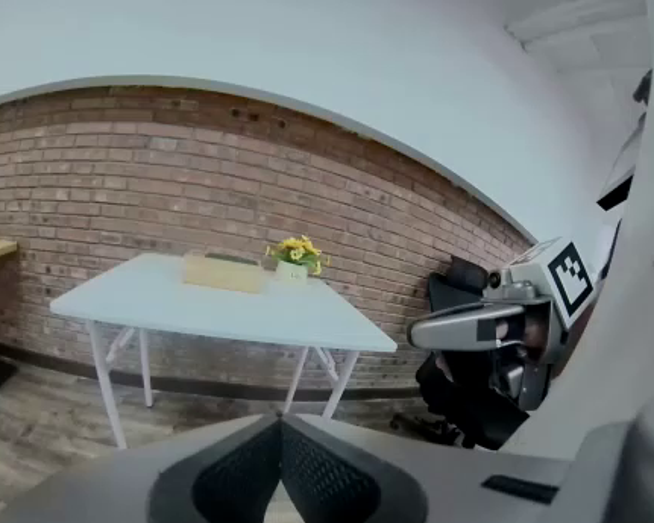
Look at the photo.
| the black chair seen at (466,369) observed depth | 0.215 m |
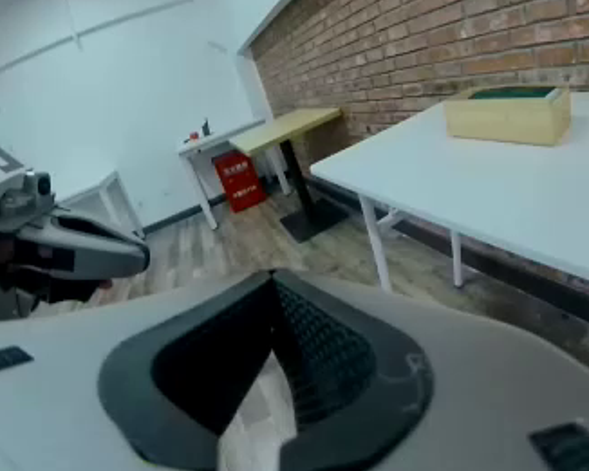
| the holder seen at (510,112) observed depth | 0.377 m |
